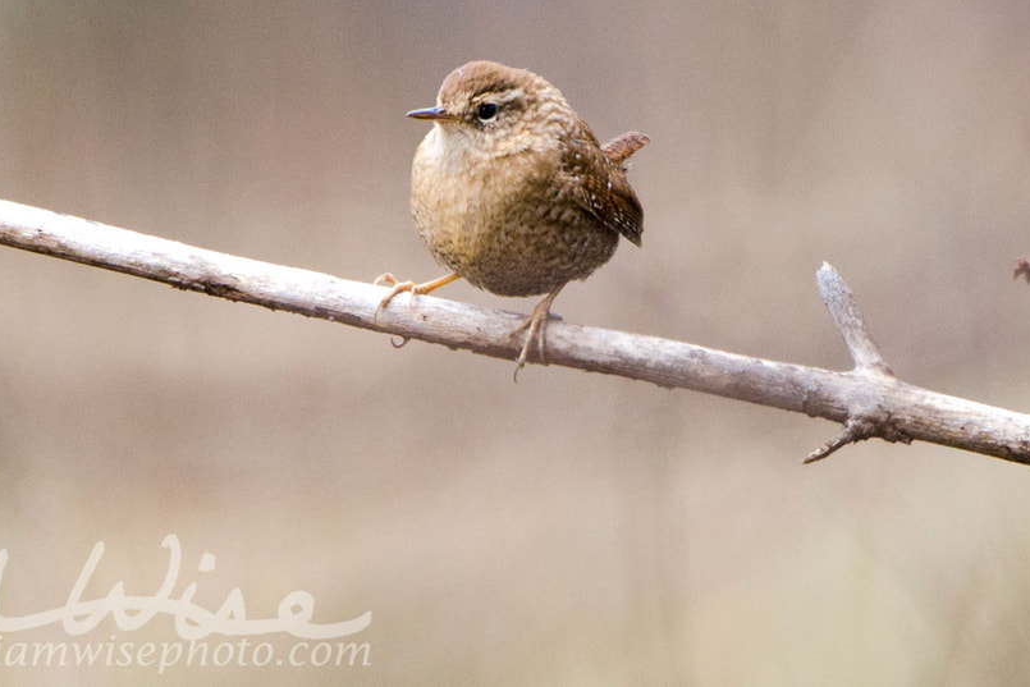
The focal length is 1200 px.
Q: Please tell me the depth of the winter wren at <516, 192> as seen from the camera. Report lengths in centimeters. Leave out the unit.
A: 31.9
